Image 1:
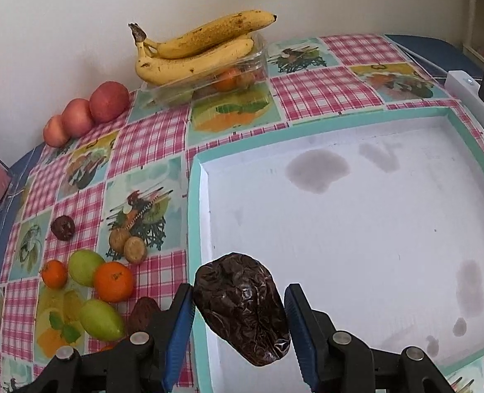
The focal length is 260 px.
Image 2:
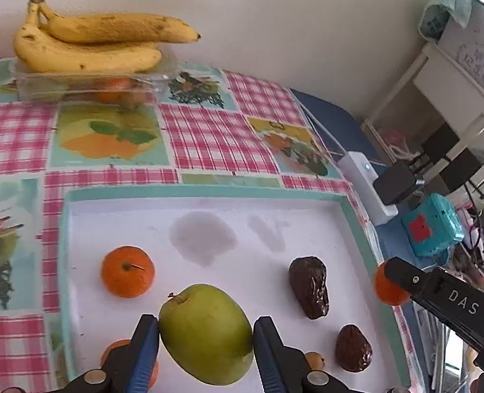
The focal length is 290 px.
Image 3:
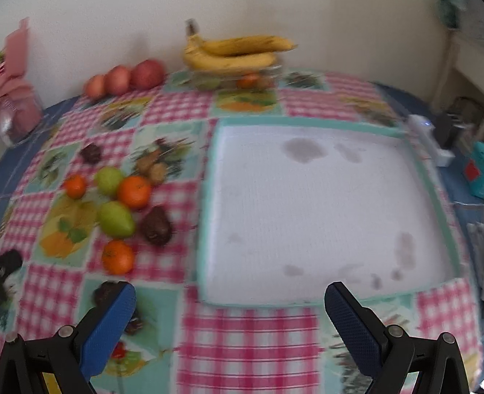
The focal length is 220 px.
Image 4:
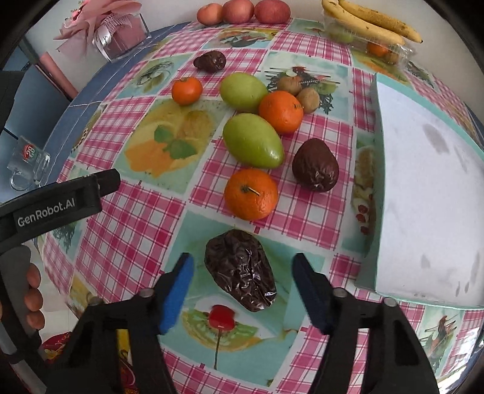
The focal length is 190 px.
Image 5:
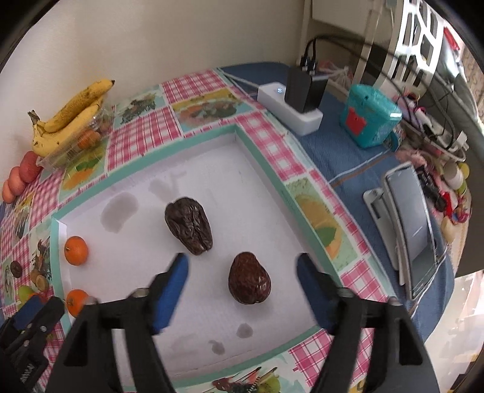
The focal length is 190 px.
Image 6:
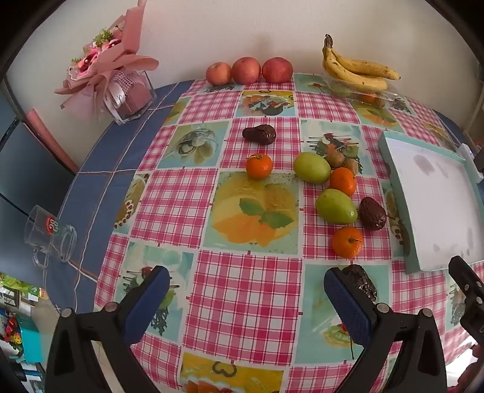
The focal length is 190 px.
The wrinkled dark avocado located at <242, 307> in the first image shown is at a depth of 9.3 centimetres.
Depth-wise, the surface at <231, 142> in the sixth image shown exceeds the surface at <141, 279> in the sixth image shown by 8.4 centimetres.
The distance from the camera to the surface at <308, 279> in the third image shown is 19.3 centimetres.
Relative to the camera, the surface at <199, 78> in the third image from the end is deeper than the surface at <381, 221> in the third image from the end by 10.7 centimetres.
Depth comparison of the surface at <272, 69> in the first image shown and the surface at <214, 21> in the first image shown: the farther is the surface at <272, 69> in the first image shown.
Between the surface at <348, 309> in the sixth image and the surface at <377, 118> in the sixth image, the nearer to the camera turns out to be the surface at <348, 309> in the sixth image.
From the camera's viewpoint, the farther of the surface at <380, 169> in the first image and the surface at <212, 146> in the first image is the surface at <212, 146> in the first image.
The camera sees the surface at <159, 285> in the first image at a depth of 21.7 centimetres.
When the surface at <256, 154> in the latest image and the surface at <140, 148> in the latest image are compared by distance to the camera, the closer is the surface at <256, 154> in the latest image.
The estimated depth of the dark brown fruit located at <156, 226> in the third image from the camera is 20.3 centimetres.
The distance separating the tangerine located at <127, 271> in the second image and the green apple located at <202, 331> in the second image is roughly 9.5 centimetres.
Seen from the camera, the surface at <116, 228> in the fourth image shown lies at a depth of 15.5 centimetres.
